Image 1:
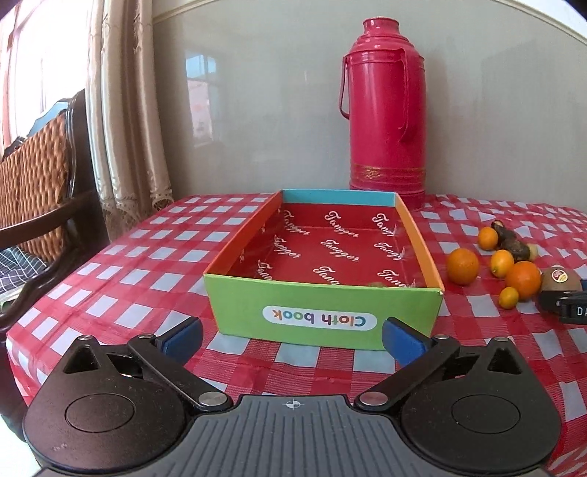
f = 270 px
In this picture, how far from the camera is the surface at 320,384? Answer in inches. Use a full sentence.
From where the picture was taken, the surface at 320,384 is about 6.4 inches away.
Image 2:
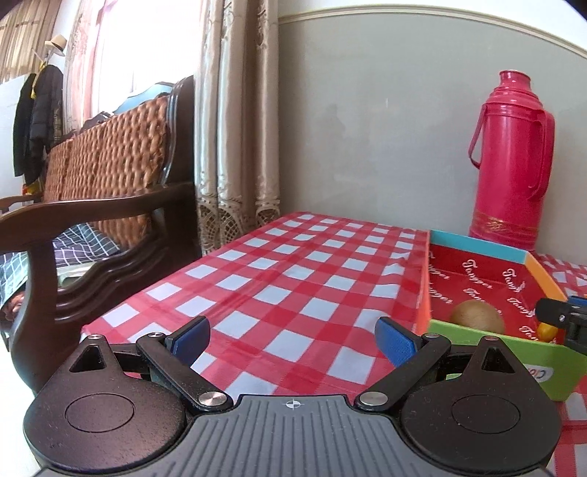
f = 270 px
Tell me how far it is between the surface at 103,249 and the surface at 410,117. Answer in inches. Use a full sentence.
The segment joining the surface at 103,249 and the surface at 410,117 has a length of 34.7 inches.
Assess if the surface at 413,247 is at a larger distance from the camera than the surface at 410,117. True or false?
false
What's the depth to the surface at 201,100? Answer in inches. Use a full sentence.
The estimated depth of the surface at 201,100 from the camera is 21.4 inches.
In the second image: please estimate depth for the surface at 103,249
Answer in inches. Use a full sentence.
The surface at 103,249 sits 26.5 inches from the camera.
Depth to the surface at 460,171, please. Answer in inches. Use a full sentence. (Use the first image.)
In camera coordinates, the surface at 460,171 has a depth of 20.1 inches.
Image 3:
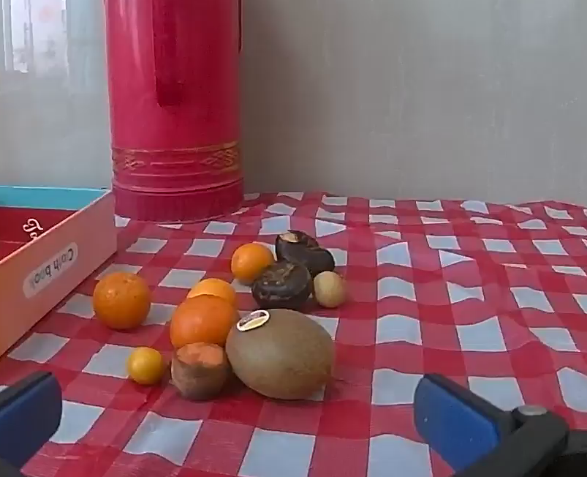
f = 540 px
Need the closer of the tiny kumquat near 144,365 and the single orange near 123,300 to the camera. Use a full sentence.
Comparing the tiny kumquat near 144,365 and the single orange near 123,300, the smaller distance from the camera belongs to the tiny kumquat.
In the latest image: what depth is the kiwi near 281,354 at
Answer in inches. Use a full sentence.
The image puts the kiwi near 281,354 at a depth of 10.2 inches.
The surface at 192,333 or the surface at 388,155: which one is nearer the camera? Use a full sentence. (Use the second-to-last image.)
Looking at the surface at 192,333 and the surface at 388,155, what sits nearer the lens is the surface at 192,333.
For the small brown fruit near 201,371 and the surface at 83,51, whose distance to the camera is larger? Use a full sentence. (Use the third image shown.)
Of the small brown fruit near 201,371 and the surface at 83,51, the one farther from the camera is the surface at 83,51.
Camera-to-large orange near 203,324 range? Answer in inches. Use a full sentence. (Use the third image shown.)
The z-distance from the camera to the large orange near 203,324 is 11.3 inches.
